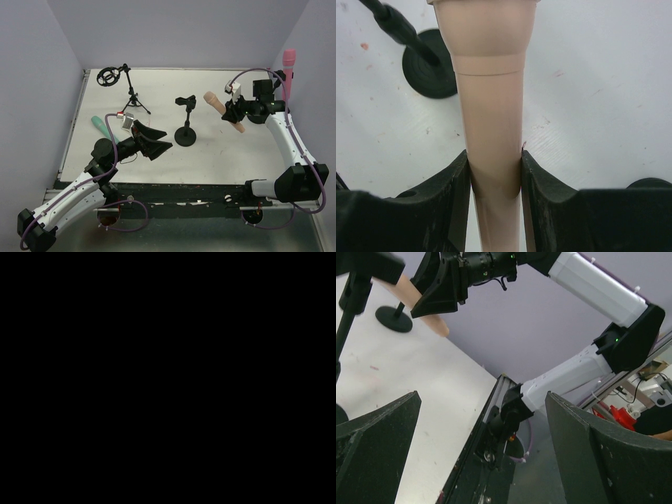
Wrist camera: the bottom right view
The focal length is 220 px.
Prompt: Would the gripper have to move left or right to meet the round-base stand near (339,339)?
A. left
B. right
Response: A

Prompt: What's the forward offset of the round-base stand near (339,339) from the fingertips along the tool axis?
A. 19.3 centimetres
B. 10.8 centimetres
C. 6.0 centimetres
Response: B

